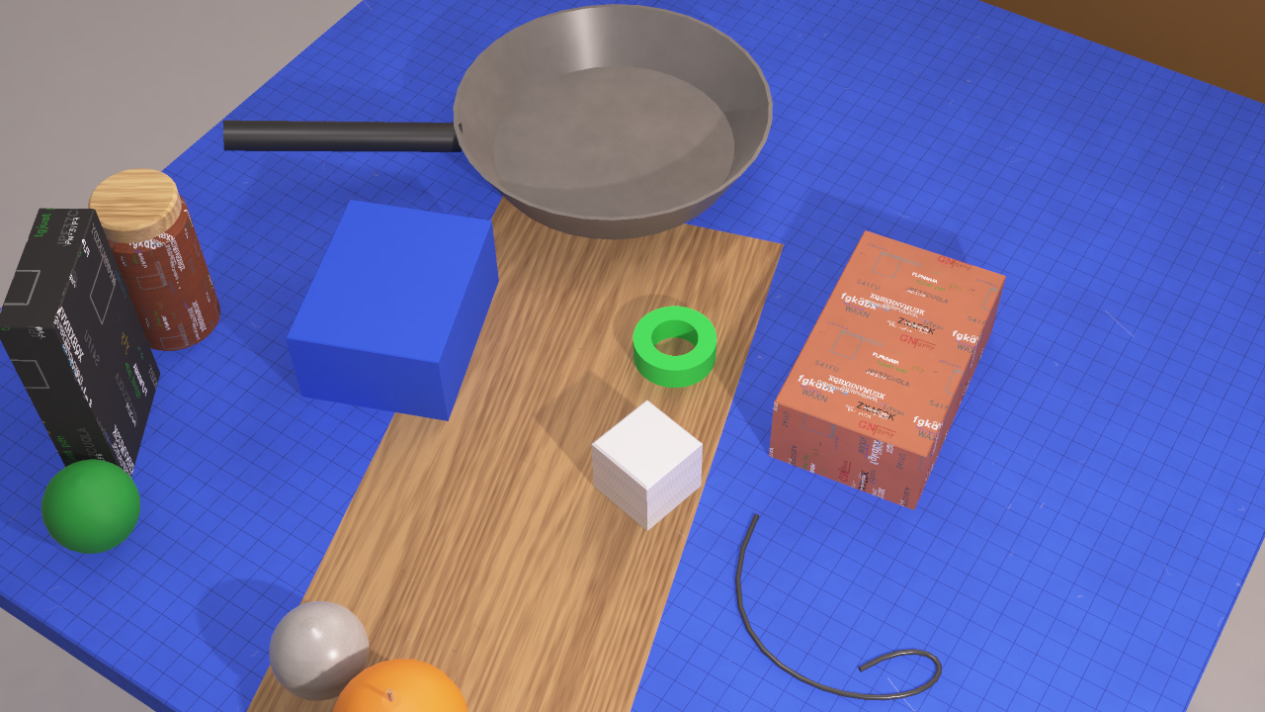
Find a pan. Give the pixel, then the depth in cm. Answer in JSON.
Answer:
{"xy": [583, 121], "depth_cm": 121.6}

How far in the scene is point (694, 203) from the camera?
1100 millimetres

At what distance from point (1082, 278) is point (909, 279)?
15.9 centimetres

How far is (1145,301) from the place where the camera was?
109.7cm

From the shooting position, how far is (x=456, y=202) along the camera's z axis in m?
1.17

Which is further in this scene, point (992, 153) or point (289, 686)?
point (992, 153)

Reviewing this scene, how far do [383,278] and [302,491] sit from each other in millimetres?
150

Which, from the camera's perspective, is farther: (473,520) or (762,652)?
(473,520)

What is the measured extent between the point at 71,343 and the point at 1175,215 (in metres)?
0.78

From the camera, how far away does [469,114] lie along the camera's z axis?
46.47 inches

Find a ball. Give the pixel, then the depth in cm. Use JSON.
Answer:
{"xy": [91, 506], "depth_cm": 93.5}

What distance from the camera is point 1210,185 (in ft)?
3.83

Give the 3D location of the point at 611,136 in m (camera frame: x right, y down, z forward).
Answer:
(-0.016, -0.170, 1.204)

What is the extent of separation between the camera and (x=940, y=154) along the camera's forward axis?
1.19 metres

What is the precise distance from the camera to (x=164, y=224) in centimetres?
99.3

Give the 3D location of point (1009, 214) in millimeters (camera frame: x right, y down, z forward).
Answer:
(280, -105, 1152)

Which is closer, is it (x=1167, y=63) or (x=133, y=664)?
(x=133, y=664)

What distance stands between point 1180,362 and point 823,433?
0.900ft

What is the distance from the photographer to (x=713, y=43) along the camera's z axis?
1.22 m
